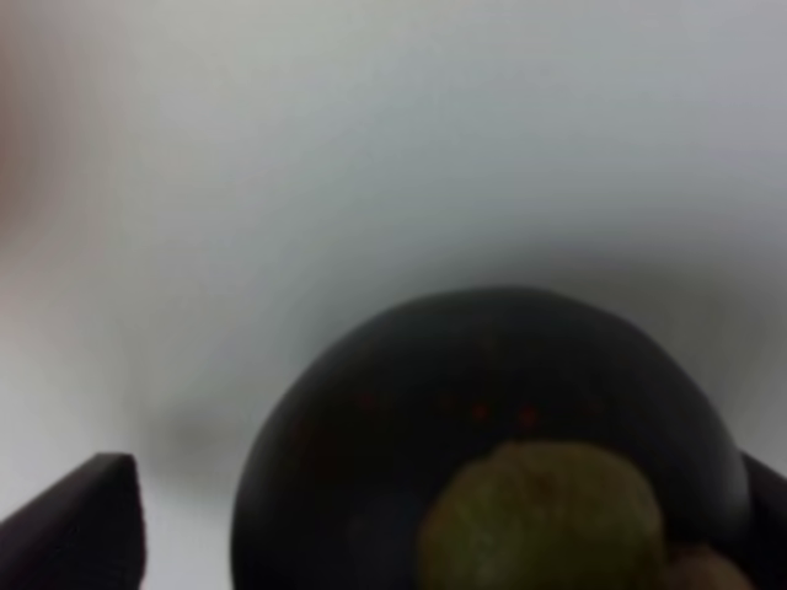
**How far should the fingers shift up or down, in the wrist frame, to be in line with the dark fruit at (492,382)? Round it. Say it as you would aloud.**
up by three centimetres

